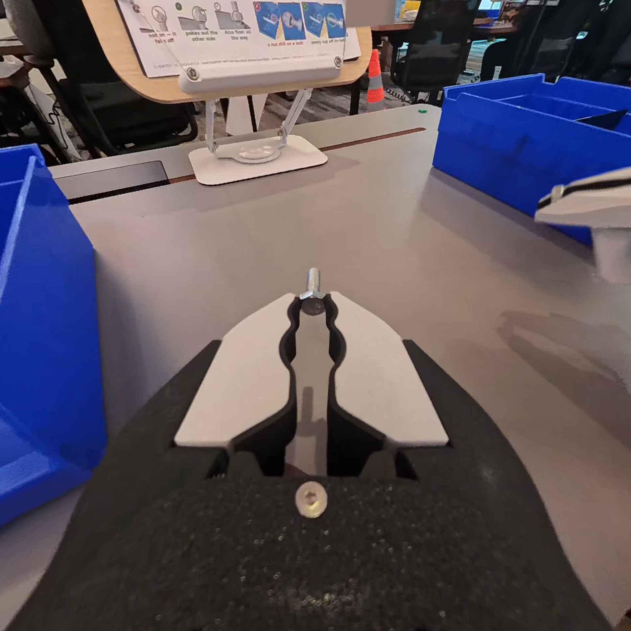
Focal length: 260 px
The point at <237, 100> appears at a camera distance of 188.0 centimeters.
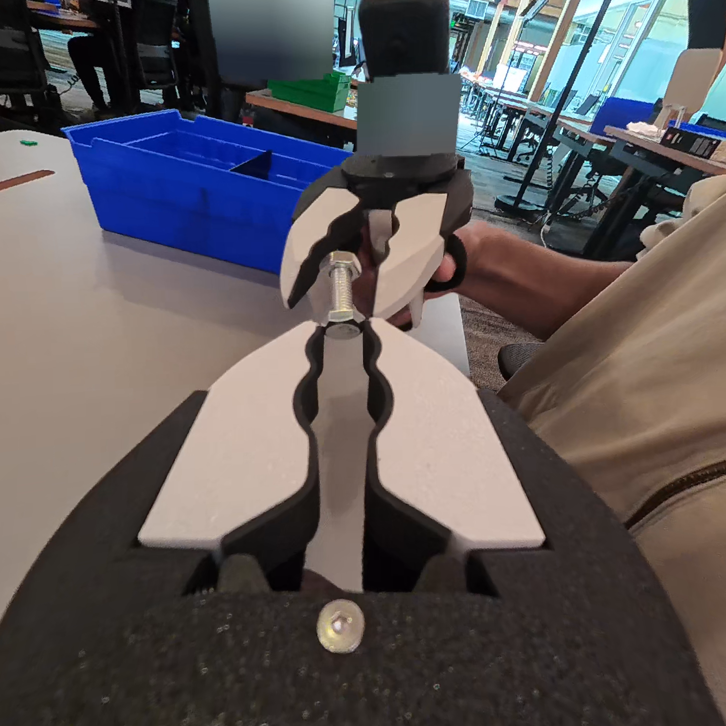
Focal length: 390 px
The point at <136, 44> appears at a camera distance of 271.4 centimeters.
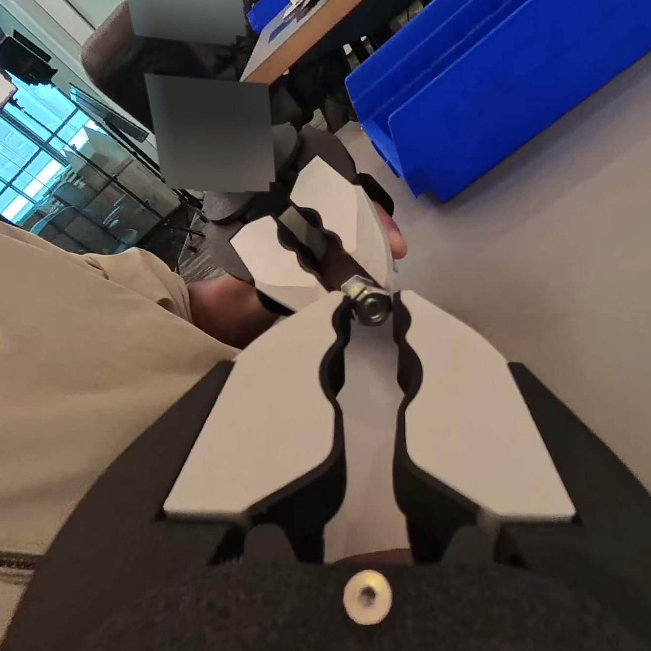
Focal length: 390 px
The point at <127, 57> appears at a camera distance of 18.2 centimeters.
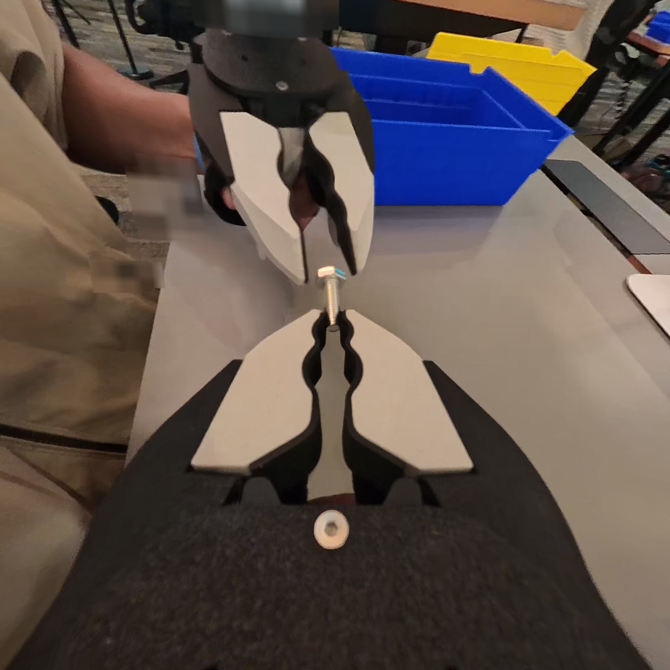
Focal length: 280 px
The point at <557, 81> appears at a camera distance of 52.0 centimeters.
